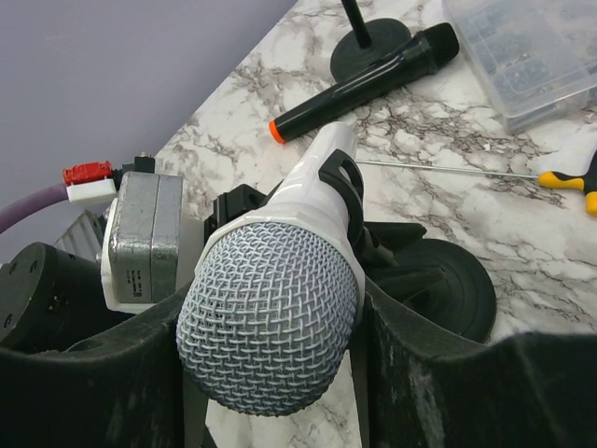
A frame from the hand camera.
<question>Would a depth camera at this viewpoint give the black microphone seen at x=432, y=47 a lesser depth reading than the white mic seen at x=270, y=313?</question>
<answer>no</answer>
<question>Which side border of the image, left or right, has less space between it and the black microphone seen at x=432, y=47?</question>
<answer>right</answer>
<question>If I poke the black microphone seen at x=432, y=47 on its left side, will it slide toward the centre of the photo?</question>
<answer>no</answer>
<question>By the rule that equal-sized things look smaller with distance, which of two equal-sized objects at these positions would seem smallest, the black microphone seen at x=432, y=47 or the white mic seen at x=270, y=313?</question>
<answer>the black microphone</answer>
